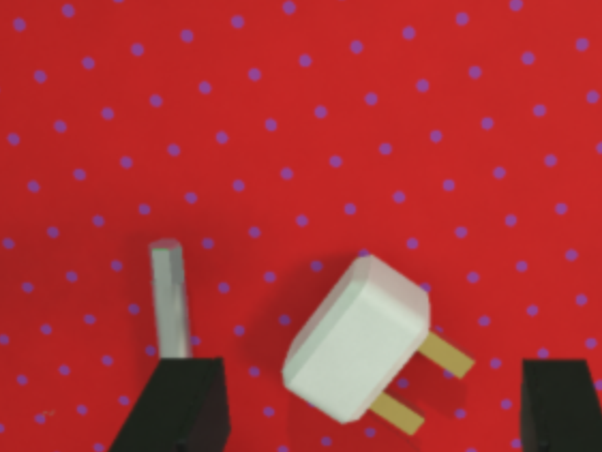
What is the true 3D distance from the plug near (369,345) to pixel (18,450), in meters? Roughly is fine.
0.12m
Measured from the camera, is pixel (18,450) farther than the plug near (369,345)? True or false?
true
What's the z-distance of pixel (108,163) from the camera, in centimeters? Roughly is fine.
23cm
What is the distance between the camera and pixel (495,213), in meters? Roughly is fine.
0.22m
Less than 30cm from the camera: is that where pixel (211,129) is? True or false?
true
